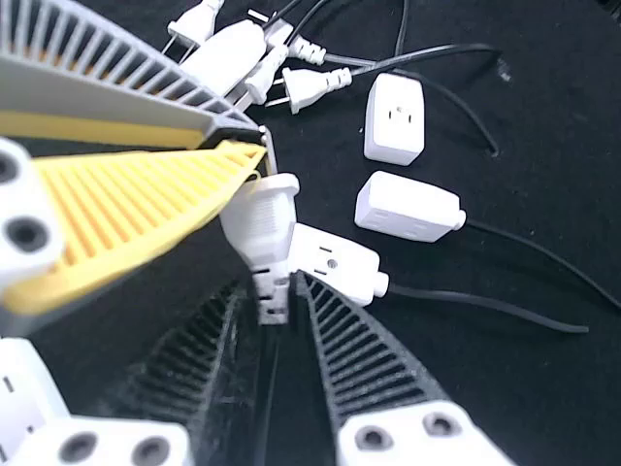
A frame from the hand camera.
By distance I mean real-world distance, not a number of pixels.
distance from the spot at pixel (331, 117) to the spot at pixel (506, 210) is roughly 11.7 cm
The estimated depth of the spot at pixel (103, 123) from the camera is 9.6 cm.
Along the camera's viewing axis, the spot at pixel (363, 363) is 9.0 cm out.
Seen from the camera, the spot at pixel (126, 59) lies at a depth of 9.3 cm.
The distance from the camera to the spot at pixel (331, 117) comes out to 25.8 cm.
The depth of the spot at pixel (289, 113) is 25.3 cm.
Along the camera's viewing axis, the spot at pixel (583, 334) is 24.6 cm out.
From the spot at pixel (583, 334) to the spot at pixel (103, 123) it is 26.2 cm.
